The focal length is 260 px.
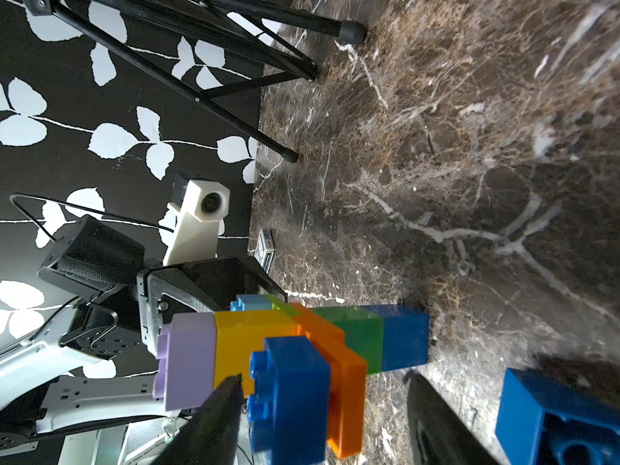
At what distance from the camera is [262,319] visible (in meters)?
0.14

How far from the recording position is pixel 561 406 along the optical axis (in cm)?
9.2

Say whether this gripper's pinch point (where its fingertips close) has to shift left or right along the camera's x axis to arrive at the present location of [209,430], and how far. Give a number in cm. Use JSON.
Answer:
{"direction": "left", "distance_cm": 2.9}

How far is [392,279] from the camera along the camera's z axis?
0.21m

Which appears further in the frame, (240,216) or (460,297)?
(240,216)

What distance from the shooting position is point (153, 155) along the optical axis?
2.376 feet

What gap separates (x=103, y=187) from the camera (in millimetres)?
693

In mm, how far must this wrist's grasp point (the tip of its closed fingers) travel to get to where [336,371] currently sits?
8

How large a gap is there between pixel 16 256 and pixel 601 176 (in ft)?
3.22

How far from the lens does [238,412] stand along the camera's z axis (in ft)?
0.25

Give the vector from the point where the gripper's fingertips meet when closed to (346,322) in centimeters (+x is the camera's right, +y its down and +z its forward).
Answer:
(1.7, -0.4, 5.6)

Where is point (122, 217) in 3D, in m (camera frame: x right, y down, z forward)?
(-0.494, -0.035, 0.708)

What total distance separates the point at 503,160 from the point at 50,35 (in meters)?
0.92

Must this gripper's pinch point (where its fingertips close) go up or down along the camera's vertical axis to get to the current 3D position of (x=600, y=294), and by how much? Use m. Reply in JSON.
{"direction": "up", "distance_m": 0.030}

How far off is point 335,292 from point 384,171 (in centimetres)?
13.5

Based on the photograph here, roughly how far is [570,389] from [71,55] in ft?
3.15

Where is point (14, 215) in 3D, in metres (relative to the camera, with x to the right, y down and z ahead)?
(-0.689, -0.037, 0.635)

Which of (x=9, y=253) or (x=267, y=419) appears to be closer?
(x=267, y=419)

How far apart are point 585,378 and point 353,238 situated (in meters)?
0.19

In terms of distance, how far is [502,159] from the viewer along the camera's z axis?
0.14 m

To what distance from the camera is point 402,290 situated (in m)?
0.20

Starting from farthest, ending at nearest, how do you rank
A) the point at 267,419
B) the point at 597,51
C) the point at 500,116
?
the point at 500,116 > the point at 597,51 > the point at 267,419

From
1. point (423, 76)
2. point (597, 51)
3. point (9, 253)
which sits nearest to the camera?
point (597, 51)

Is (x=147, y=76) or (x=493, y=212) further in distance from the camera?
(x=147, y=76)

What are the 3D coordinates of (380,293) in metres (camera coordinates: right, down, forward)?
(0.061, 0.050, 0.222)

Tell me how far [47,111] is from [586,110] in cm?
92.3

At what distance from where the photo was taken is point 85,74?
652 millimetres
